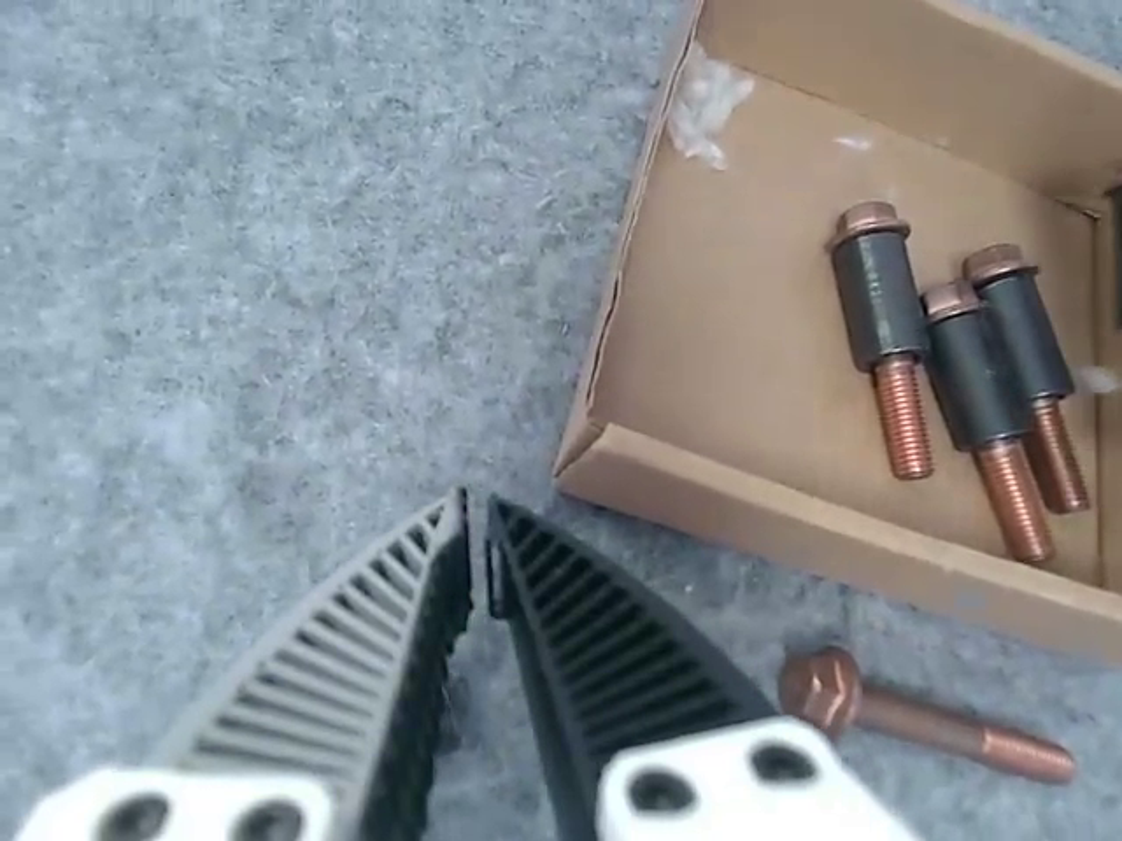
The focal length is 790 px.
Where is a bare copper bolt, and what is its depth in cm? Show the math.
Position in the image: (921, 715)
Endpoints: (781, 668), (1036, 780)
Span in the image = sqrt((1036 - 781)^2 + (780 - 668)^2) = 279 px
True span ≈ 7.4 cm
Distance = focal length * true span / span in the image = 790 * 7.4 / 279 = 21.0 cm
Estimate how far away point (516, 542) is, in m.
0.118
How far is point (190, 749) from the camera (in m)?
0.079
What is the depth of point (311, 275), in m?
0.206
